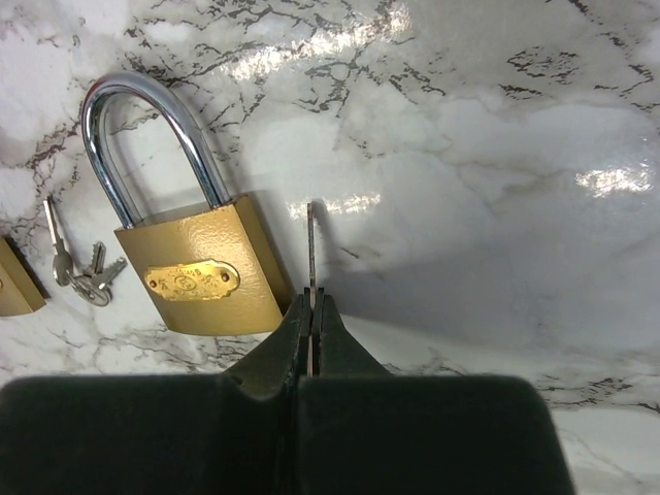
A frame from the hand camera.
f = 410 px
1. What's the distance to pixel (277, 50) from the camera position? (in centimetres)
~11.4 cm
2. Tell me how far into the scene pixel (386, 160) sits, measured from the camera. (in centimetres)
~11.7 cm
3. Estimate the true distance between pixel (277, 50) and pixel (441, 336). (in centimetres)
~10.5 cm
4. Say the depth of pixel (521, 253). (in centimetres)
~11.4 cm
5. What's the depth of pixel (441, 336) in this frame? (in centimetres)
~13.9 cm
6. Looking at this photo, what's the depth of pixel (404, 332)? (in centimetres)
~14.5 cm
7. Depth order question: does pixel (528, 178) come after pixel (130, 249) going away from the camera?
No
8. So how far is pixel (386, 160) from pixel (528, 178)? (in centimetres)
~3.8 cm
